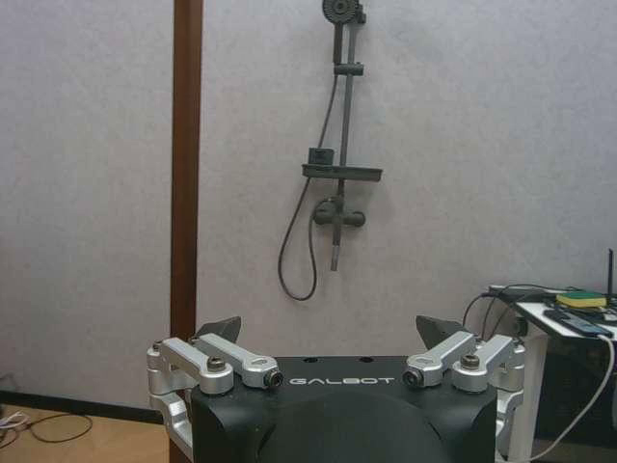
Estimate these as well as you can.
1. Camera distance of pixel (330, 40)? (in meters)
It's 1.362 meters away.
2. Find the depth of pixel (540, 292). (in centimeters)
116.0 centimeters or so.
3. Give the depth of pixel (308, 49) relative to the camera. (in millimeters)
Its depth is about 1374 millimeters.
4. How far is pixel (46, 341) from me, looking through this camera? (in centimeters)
The depth is 162.4 centimeters.
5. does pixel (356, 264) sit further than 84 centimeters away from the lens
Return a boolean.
True
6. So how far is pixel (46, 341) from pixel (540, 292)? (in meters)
Best guess: 1.911 meters.
